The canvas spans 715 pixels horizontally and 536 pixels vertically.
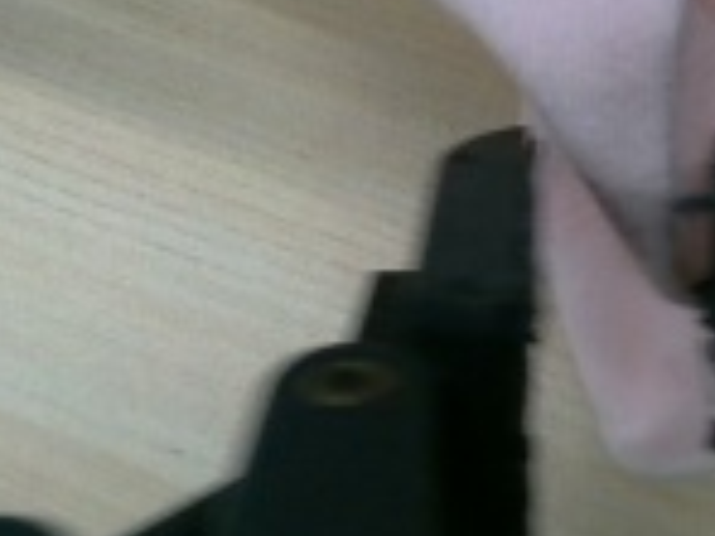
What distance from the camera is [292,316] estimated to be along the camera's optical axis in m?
0.156

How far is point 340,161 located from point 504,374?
0.079 metres

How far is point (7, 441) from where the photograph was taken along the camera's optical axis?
17.0 centimetres

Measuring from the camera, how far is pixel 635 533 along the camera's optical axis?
0.146 meters

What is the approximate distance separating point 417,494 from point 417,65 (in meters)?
0.095

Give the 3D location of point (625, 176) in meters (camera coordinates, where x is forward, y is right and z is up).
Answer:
(0.093, 0.024, 0.008)

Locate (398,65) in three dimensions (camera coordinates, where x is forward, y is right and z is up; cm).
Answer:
(14.8, 0.6, 2.9)

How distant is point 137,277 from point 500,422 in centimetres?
9.4

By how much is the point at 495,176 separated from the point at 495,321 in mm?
25

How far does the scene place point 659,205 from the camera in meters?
0.094

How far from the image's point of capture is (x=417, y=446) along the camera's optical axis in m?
0.067

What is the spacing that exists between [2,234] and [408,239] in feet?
0.202

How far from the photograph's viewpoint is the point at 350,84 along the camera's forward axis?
0.151 m

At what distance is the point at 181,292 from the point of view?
0.526 feet

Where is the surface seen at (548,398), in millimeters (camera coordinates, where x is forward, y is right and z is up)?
(144, 26, -18)

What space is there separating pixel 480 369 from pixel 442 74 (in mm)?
78

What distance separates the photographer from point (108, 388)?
0.165 m

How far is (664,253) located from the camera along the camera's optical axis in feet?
0.314
